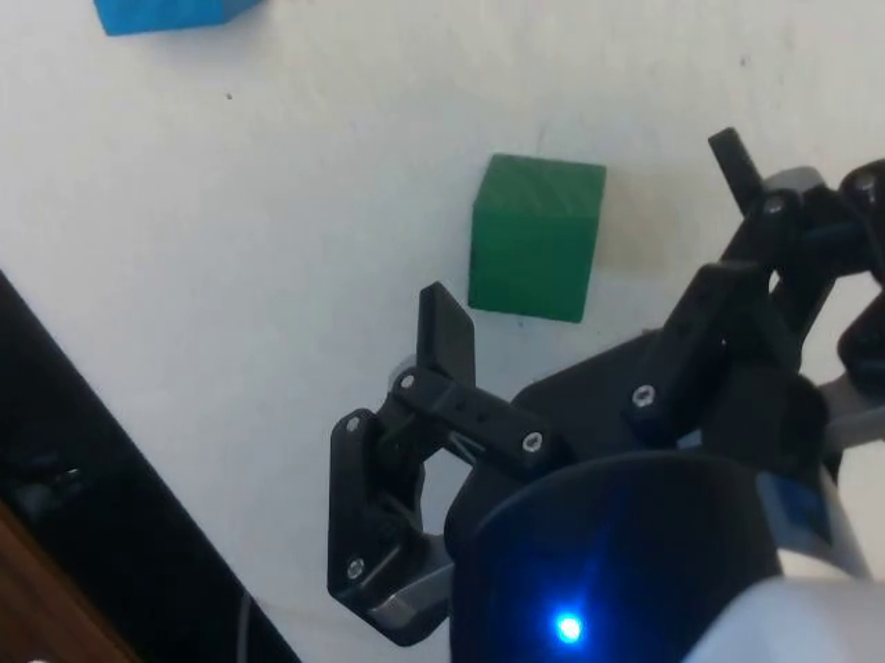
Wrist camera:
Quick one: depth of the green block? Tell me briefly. Depth: 32.6 cm.
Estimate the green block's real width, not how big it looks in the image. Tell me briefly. 4.8 cm wide.
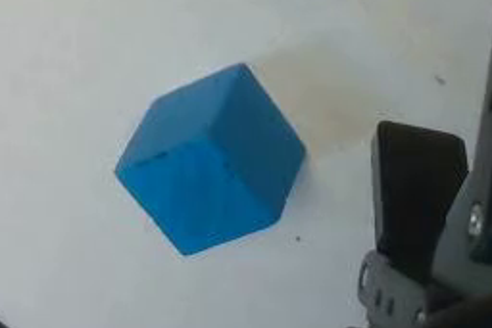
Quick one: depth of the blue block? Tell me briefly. Depth: 44.2 cm.
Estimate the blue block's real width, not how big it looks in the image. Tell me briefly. 6.8 cm wide.
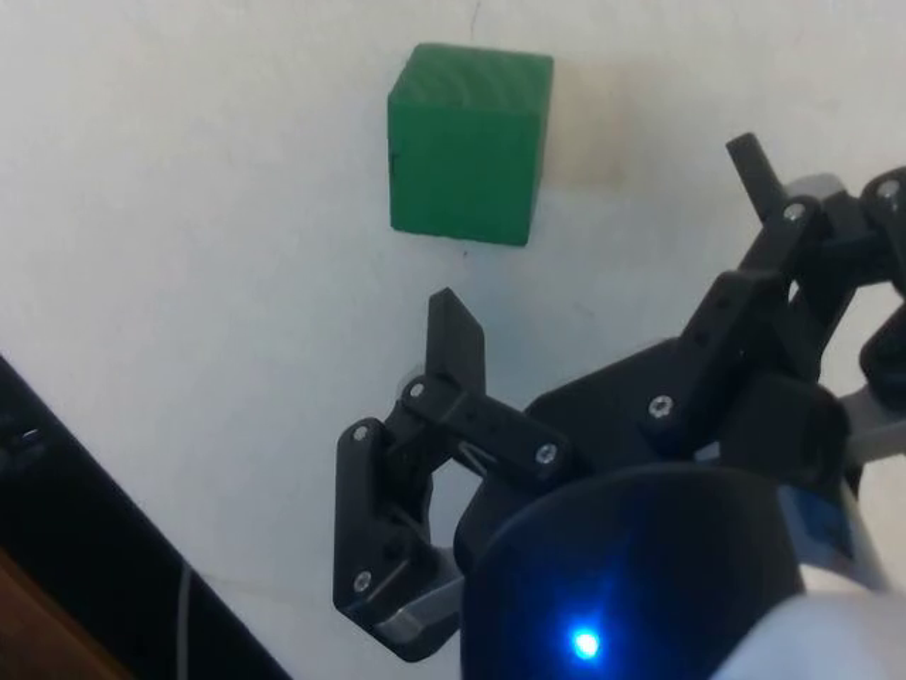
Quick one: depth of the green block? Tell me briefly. Depth: 27.5 cm.
